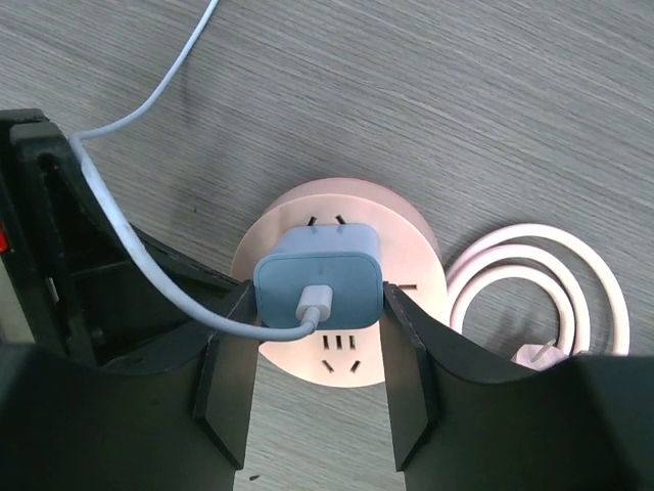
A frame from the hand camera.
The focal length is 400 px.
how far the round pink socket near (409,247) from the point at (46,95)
21.0 cm
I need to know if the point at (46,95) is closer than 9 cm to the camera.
no
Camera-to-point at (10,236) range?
8.2 cm
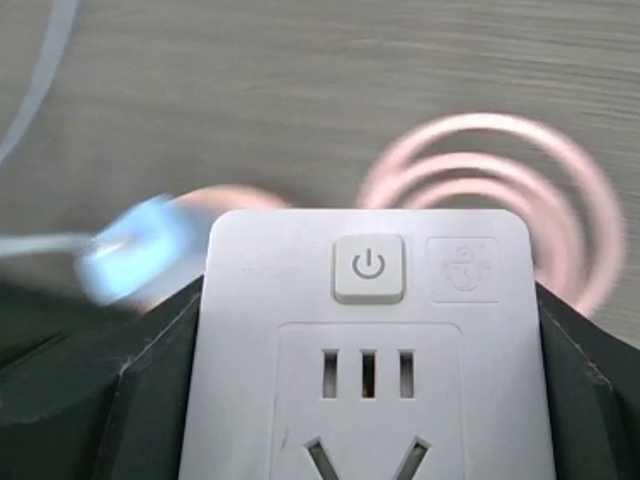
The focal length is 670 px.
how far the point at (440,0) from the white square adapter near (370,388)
23.9 cm
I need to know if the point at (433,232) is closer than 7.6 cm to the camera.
no
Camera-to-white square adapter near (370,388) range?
11.3 cm
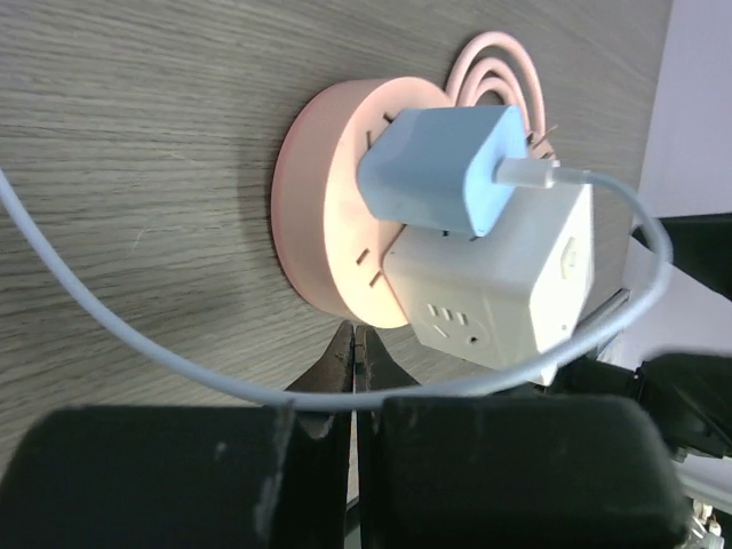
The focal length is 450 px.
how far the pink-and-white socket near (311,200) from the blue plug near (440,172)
4.4 cm
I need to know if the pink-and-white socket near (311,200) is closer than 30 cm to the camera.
yes
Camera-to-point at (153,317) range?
13.9 cm
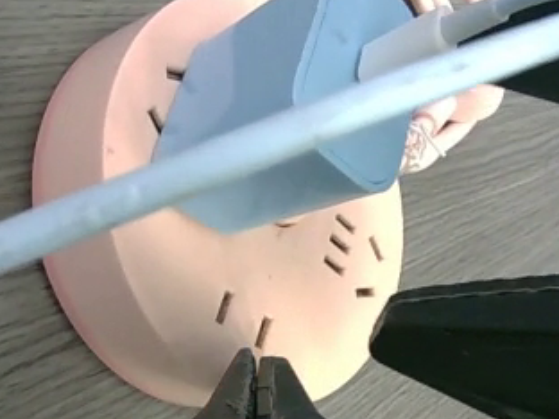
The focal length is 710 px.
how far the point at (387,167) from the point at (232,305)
4.9 cm
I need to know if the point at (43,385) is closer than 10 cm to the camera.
no
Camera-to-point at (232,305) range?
15.2 cm
